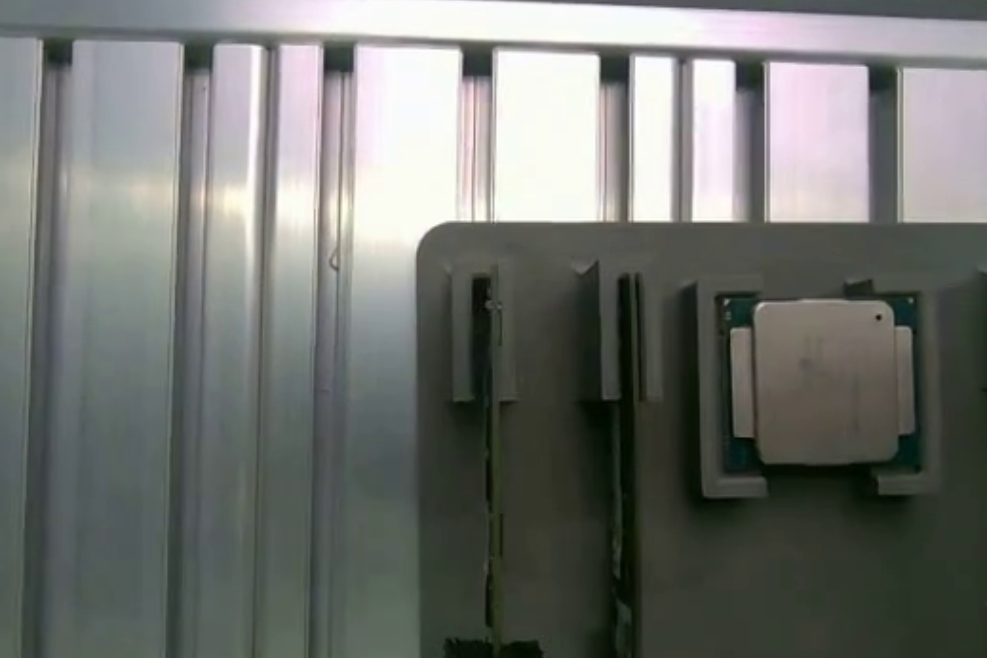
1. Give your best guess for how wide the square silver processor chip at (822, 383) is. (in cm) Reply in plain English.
Width-wise, the square silver processor chip at (822, 383) comes in at 3.7 cm.
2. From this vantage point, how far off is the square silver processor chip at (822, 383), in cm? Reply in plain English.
Measured from the camera, the square silver processor chip at (822, 383) is 19.3 cm away.
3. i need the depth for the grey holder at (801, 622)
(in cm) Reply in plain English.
In this image, the depth of the grey holder at (801, 622) is roughly 20.4 cm.
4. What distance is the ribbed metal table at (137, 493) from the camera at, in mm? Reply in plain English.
From where the picture was taken, the ribbed metal table at (137, 493) is about 207 mm away.
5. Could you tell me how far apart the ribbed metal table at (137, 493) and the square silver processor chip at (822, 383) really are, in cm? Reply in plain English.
Taking depth into account, the ribbed metal table at (137, 493) and the square silver processor chip at (822, 383) are 18.6 cm apart.
